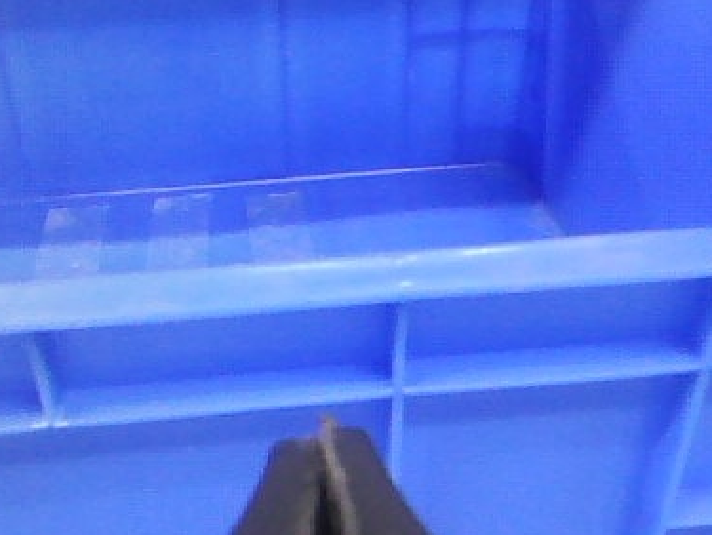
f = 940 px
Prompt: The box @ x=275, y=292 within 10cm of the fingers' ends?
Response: Yep.

